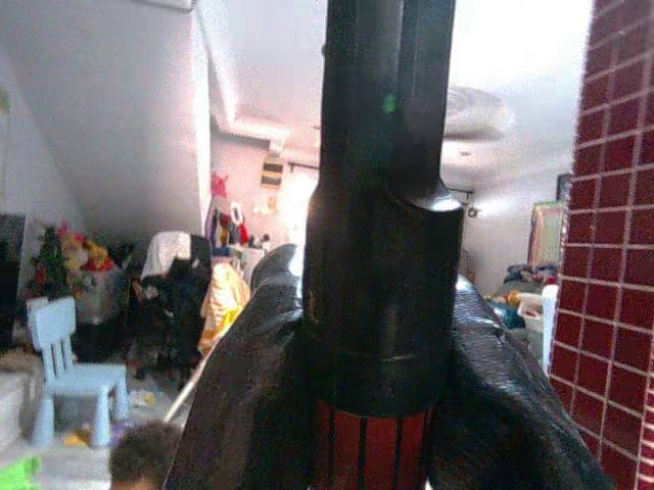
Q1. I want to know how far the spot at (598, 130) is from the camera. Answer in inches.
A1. 24.0 in

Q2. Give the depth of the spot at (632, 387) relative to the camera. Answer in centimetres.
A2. 51.5 cm

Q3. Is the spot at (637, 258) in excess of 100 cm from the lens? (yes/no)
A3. no

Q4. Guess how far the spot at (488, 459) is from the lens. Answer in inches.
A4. 2.2 in

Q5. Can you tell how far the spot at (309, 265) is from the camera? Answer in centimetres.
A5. 6.1 cm

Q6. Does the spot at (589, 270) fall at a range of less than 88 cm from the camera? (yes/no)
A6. yes

